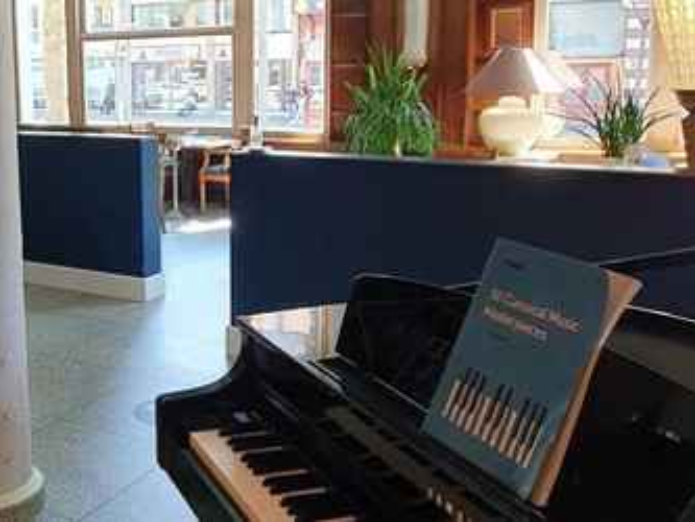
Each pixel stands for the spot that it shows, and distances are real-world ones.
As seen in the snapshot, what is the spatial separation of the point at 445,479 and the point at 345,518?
0.22m

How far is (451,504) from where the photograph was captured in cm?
151

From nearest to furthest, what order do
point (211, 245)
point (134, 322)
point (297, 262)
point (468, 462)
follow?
point (468, 462) < point (297, 262) < point (134, 322) < point (211, 245)

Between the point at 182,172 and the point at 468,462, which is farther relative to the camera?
the point at 182,172

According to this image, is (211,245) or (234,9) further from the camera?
(234,9)

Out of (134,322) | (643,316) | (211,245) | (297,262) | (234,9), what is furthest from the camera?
(234,9)

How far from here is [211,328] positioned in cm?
519

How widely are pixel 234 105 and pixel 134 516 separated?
7264mm

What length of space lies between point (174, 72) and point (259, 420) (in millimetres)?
8681

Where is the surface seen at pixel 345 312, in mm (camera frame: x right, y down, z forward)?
(-7, 111, 2216)

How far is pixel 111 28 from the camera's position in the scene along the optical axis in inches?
409

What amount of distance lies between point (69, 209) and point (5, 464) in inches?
126

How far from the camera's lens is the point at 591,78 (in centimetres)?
817

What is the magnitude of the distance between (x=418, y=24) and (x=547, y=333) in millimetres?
7096

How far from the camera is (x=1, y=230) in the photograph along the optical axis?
9.06 ft

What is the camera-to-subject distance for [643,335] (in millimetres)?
2061

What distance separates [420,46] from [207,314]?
3.71 m

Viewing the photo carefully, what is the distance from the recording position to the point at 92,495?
3133mm

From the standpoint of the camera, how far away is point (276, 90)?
9.80 meters

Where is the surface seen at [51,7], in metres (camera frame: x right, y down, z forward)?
(-3.17, -2.73, 10.55)

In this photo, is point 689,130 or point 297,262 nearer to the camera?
point 689,130

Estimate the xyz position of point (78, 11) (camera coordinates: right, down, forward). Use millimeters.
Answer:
(-2823, -2638, 10394)

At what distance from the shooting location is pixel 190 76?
33.4 feet
